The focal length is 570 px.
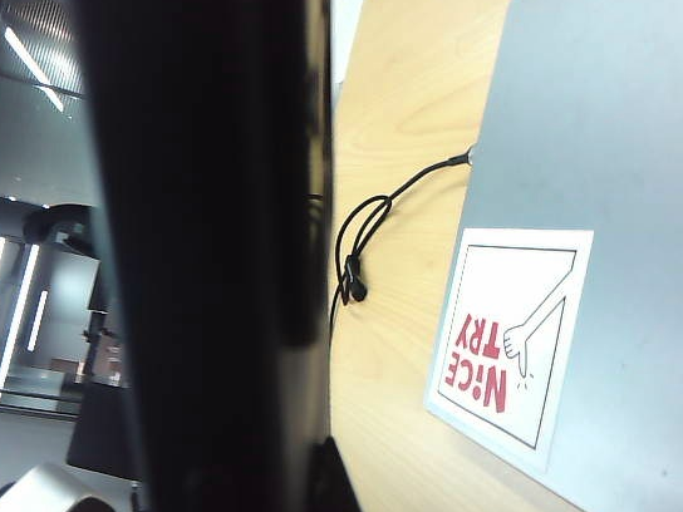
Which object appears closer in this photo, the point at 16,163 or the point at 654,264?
the point at 654,264

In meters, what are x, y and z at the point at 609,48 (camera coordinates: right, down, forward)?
(0.106, -0.082, 0.223)

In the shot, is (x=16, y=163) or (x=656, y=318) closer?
(x=656, y=318)

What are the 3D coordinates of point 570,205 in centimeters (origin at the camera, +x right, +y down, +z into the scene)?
(9.0, -2.0, 22.4)

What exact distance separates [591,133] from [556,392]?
3.95 inches

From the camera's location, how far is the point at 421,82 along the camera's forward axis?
0.450 metres

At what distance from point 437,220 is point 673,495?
0.752 ft

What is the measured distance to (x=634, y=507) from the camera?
0.563 ft

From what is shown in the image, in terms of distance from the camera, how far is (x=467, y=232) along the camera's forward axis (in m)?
0.291

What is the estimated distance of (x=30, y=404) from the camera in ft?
14.386

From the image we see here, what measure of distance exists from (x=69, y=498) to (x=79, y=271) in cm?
477.0

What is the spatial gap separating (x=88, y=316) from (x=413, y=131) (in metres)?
4.626

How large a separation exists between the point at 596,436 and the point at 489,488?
91 mm

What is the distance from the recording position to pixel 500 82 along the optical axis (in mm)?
293

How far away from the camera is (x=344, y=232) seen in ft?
1.746

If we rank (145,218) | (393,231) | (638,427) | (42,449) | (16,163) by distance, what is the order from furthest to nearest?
(16,163), (42,449), (393,231), (638,427), (145,218)

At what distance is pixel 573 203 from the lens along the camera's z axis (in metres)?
0.223

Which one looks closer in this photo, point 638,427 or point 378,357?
point 638,427

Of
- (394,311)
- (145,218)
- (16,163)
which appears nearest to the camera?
(145,218)

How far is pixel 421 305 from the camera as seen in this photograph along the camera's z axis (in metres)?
0.364

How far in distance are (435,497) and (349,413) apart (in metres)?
0.136

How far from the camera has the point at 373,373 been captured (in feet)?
1.340

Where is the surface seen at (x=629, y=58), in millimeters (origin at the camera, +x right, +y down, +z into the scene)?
(108, -74, 211)
